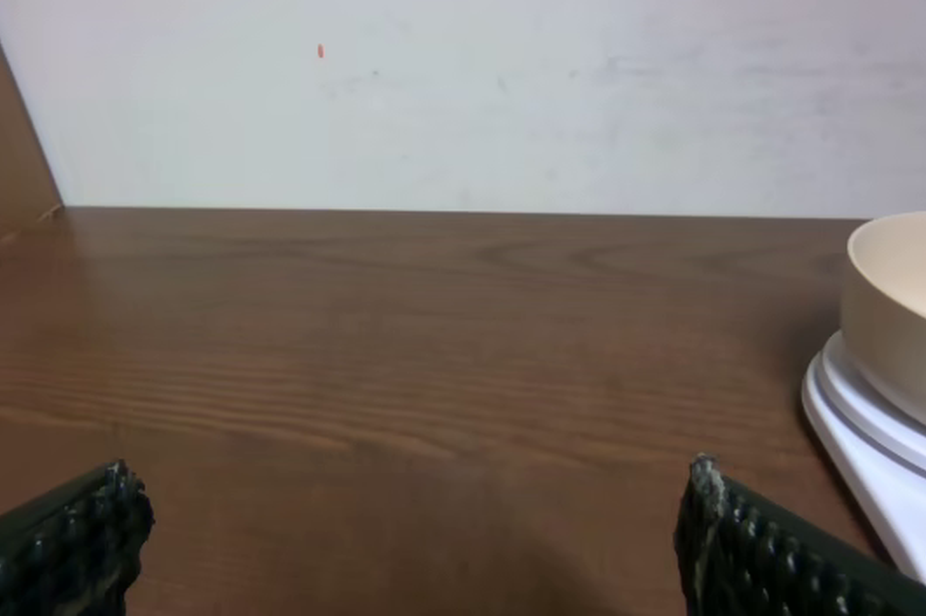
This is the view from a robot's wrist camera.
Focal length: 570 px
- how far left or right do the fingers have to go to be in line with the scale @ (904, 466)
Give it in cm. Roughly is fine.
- right: 23 cm
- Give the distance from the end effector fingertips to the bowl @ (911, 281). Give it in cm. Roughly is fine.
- 38 cm
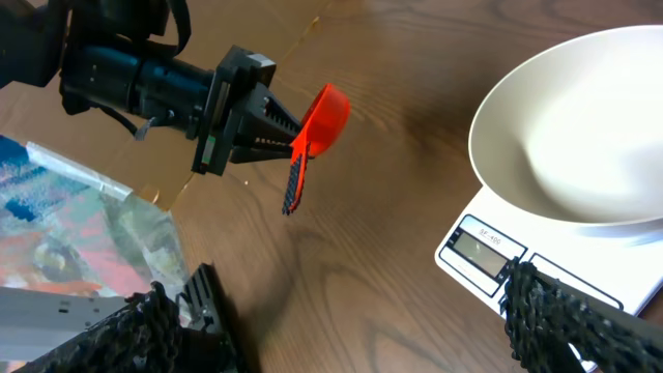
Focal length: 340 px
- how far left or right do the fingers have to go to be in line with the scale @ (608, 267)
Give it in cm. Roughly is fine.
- right: 21 cm
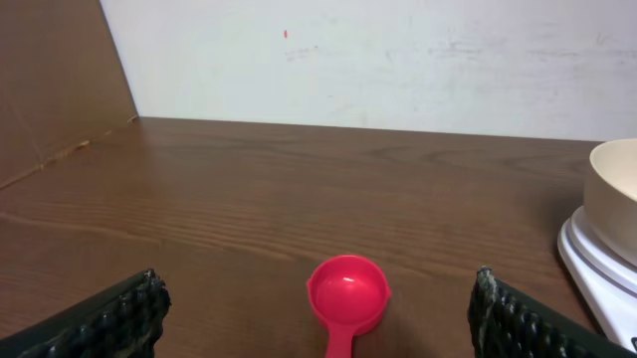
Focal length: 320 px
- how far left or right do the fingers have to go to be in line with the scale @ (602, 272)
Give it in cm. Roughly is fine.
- right: 24 cm
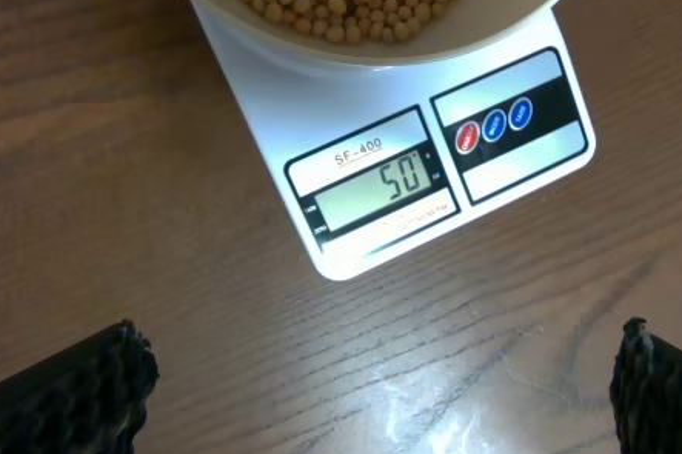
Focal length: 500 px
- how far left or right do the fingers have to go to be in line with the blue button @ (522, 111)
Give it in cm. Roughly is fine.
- right: 7 cm
